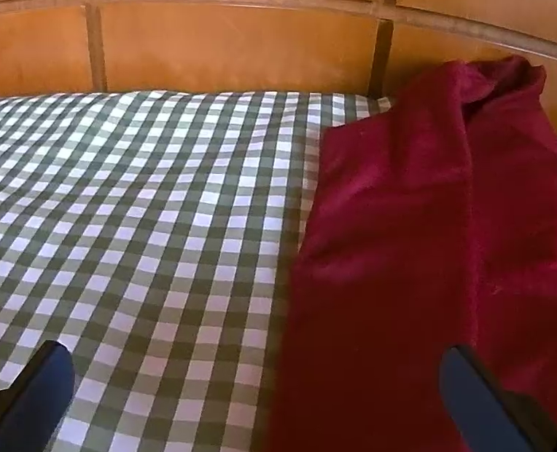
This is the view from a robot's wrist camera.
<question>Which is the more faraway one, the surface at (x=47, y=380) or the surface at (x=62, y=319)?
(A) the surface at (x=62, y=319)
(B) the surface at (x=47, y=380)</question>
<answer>A</answer>
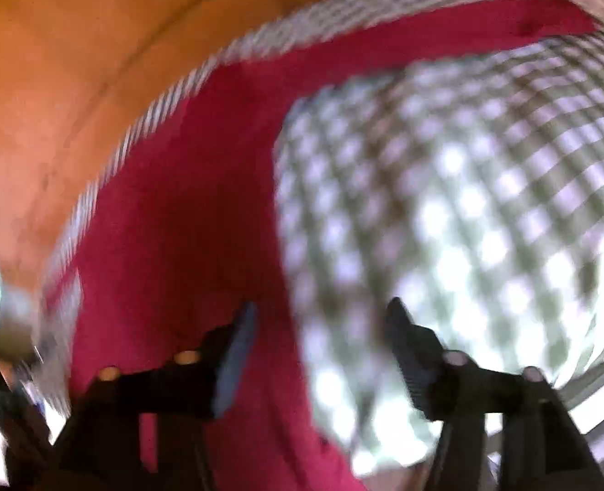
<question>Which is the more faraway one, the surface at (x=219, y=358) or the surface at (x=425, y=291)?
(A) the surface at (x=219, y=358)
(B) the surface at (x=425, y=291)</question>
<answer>B</answer>
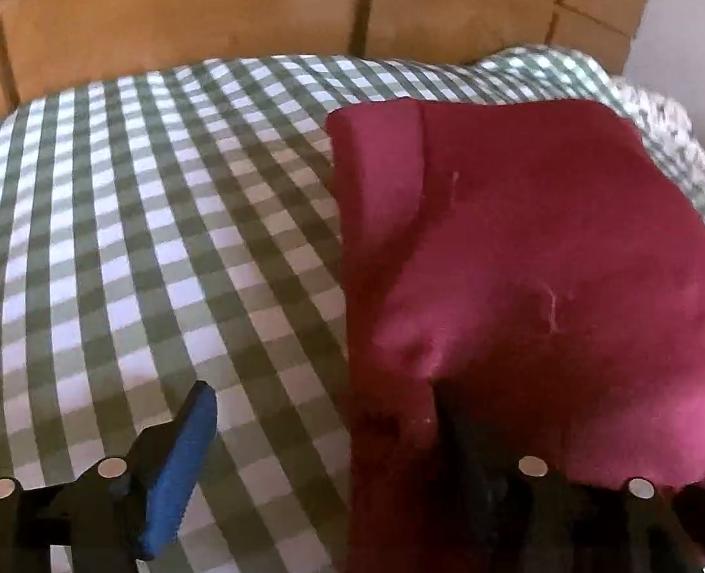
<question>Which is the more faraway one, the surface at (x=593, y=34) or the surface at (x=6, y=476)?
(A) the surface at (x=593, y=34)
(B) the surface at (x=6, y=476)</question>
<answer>A</answer>
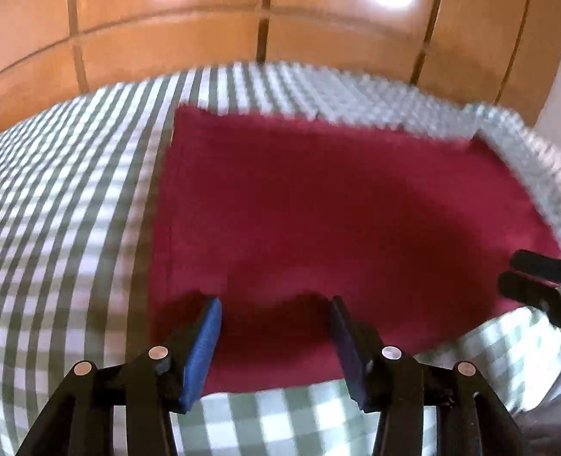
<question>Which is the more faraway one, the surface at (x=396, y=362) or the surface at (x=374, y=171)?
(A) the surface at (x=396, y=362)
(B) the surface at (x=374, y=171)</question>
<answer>B</answer>
